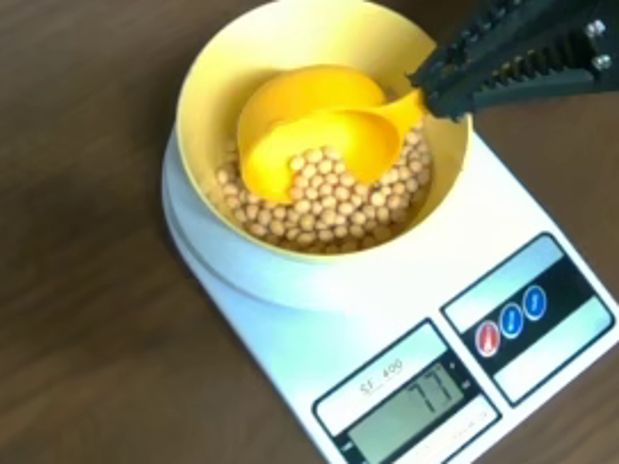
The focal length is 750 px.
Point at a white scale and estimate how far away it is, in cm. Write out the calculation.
Position in the image: (432, 344)
Endpoints: (251, 356), (501, 163)
Size in pixels = √((501 - 251)² + (356 - 163)²) = 316 px
Real size ≈ 15.2 cm
Depth = focal length × real size / size in pixels = 750 × 15.2 / 316 = 36.1 cm
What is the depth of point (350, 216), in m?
0.316
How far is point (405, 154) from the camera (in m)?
0.330
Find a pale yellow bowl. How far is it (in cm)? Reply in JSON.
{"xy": [316, 30], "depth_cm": 33.1}
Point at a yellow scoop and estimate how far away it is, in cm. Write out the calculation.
Position in the image: (316, 106)
Endpoints: (241, 147), (423, 104)
Size in pixels = √((423 - 241)² + (147 - 104)²) = 187 px
Real size ≈ 7.0 cm
Depth = focal length × real size / size in pixels = 750 × 7.0 / 187 = 28.1 cm
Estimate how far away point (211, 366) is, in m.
0.348
